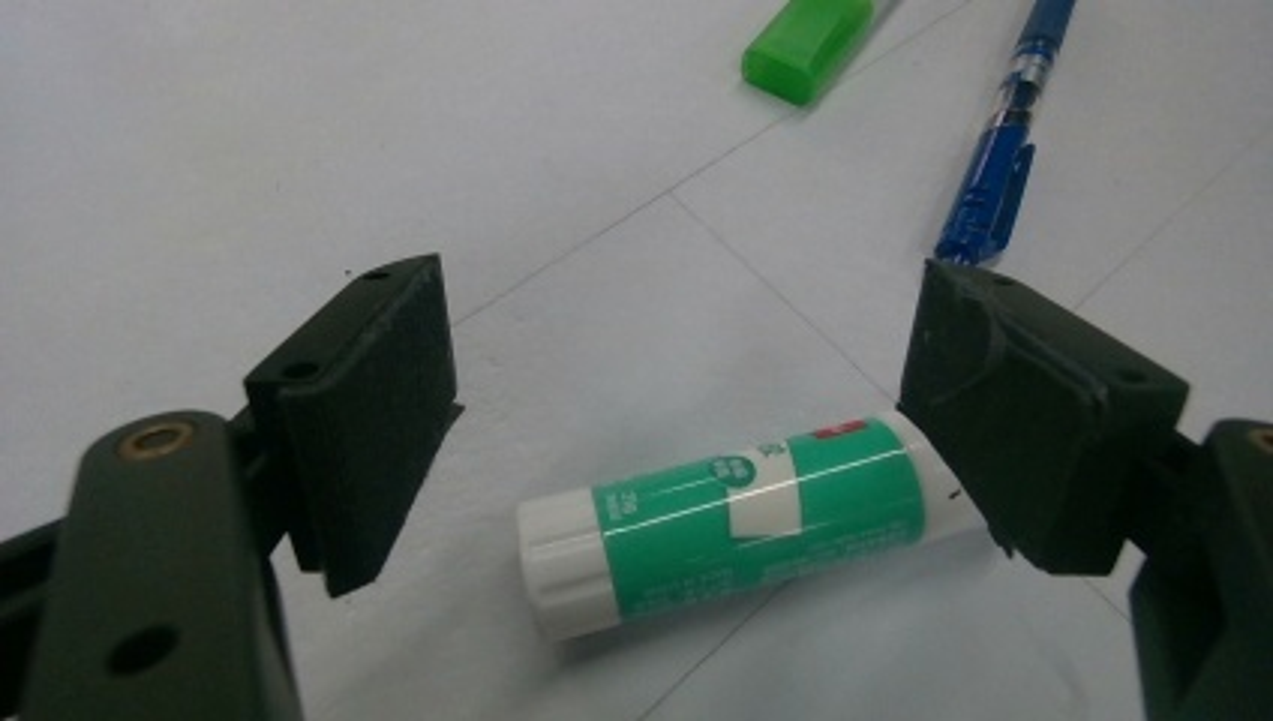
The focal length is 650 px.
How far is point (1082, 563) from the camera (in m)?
0.07
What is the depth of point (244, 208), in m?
0.17
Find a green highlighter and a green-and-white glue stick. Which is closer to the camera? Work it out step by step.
Green highlighter: at (815, 34), depth ≈ 18.9 cm
Green-and-white glue stick: at (656, 542), depth ≈ 11.1 cm
Compare the depths: 11.1 < 18.9
Answer: green-and-white glue stick
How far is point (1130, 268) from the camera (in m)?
0.17
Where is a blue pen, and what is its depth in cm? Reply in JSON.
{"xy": [980, 220], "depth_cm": 16.2}
